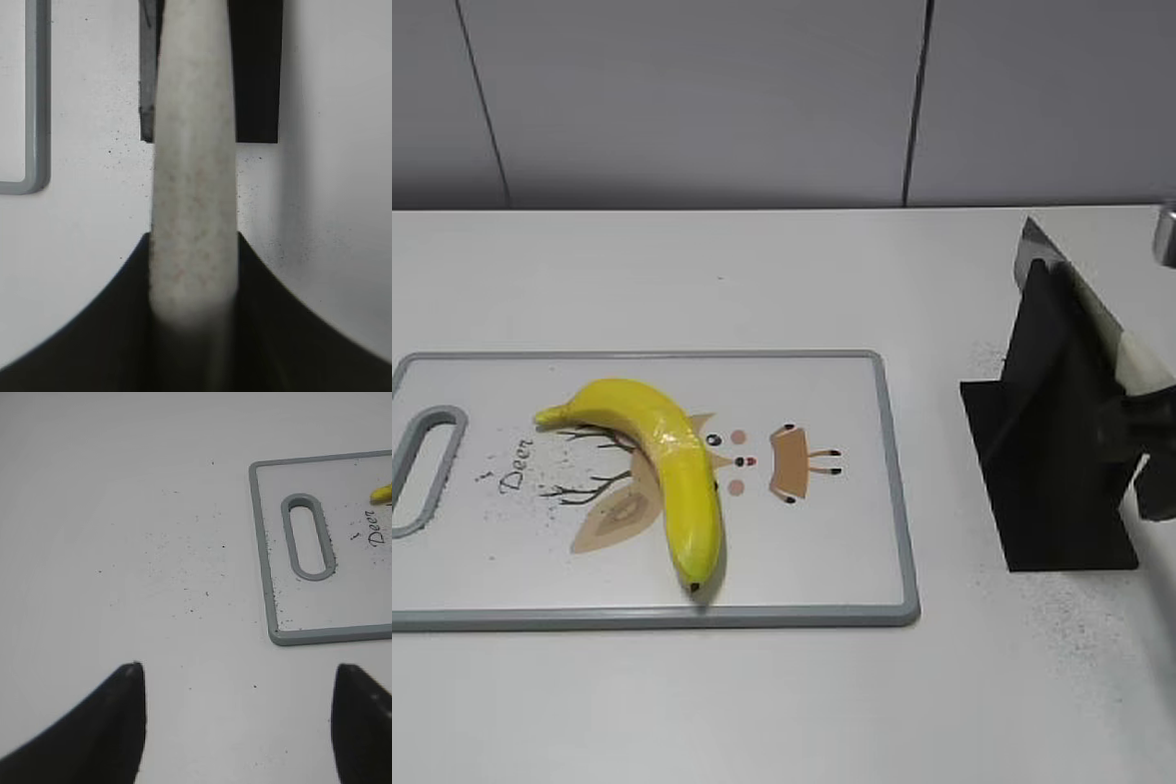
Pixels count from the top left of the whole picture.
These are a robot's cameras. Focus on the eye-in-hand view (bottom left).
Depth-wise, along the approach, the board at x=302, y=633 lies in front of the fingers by 23.0 cm.
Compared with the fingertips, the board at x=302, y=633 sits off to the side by 5.5 cm to the right.
